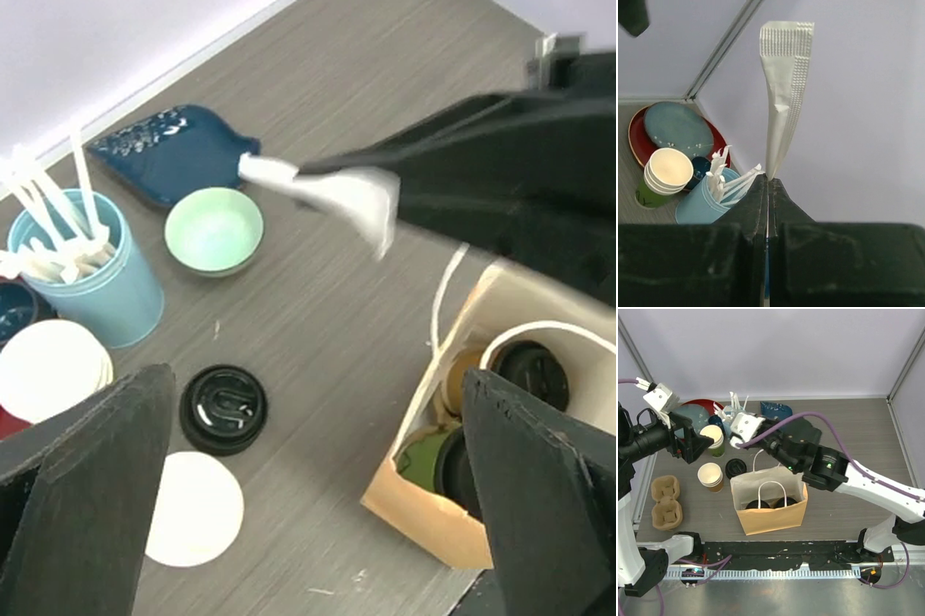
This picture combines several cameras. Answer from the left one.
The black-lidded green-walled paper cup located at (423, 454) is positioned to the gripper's right.
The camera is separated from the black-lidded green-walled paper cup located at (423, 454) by forty-eight centimetres.
